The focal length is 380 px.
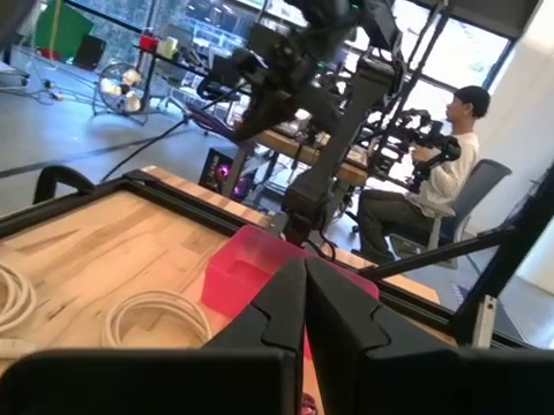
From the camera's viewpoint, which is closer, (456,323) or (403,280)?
(456,323)

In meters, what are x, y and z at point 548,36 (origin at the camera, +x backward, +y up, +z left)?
(-3.606, 1.646, -2.609)

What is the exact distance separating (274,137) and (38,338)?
5.571 feet

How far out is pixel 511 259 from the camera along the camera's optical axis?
0.65 meters

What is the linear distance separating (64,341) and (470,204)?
7.479 feet

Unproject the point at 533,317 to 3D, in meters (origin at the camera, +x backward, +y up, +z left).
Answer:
(-3.240, -0.959, -2.232)

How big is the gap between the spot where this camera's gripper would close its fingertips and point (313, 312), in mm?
21

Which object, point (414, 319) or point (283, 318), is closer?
point (283, 318)

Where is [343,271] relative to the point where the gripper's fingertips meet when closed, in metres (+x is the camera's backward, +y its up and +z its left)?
(-0.546, -0.092, -0.107)

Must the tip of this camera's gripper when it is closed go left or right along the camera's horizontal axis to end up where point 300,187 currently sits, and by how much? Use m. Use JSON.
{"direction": "right", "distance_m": 0.035}

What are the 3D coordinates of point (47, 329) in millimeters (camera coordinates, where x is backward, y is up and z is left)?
(-399, -133, 250)

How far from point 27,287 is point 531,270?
4.54 metres

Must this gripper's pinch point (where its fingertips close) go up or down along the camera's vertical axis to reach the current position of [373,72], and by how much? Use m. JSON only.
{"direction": "up", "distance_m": 0.264}

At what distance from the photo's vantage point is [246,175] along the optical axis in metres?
2.77

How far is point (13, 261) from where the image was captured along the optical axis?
0.47 meters

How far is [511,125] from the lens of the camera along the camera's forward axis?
380.1cm

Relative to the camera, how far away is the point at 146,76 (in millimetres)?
4456

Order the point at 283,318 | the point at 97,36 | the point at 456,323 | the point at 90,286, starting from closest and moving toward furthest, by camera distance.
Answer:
the point at 283,318
the point at 90,286
the point at 456,323
the point at 97,36

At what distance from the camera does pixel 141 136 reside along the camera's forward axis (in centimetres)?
398.4

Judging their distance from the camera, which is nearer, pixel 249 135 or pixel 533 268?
pixel 249 135

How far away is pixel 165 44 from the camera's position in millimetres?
4326

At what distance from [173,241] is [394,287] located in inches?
17.81

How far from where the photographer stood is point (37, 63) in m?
4.71

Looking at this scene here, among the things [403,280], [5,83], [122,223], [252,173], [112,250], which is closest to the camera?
[112,250]

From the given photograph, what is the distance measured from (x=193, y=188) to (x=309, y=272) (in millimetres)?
846

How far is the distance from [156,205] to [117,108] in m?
4.06

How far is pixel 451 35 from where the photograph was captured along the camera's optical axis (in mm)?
4175
